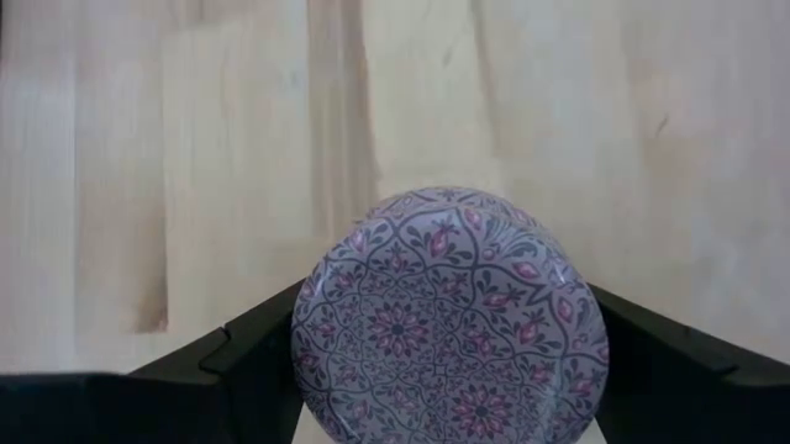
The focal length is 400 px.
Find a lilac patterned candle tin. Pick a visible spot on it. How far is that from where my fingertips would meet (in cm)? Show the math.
Where the fingertips would meet: pixel (435, 293), depth: about 10.9 cm
Lilac patterned candle tin: pixel (451, 345), depth: about 7.4 cm
Forward = object depth - fingertip depth = 7.4 - 10.9 = -3.5 cm
Right of the fingertips: about 0.0 cm
Down from the fingertips: about 0.4 cm
Distance = sqrt(forward^2 + right^2 + down^2) = sqrt((-3.5)^2 + 0.0^2 + 0.4^2) = 3.5 cm
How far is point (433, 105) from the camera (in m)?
0.153
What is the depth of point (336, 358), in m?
0.077
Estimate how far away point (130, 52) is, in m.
0.183
